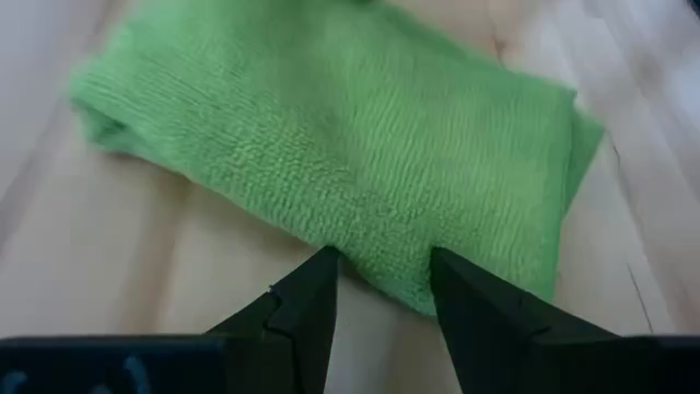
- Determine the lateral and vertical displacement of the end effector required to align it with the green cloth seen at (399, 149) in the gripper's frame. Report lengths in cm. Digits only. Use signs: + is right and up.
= 0.5, 3.1
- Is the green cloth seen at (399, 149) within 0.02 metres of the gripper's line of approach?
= no
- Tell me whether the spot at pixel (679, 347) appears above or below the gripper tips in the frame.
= below
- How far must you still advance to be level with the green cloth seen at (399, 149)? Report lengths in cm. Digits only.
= 2.1
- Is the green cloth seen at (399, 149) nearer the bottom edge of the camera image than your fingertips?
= no
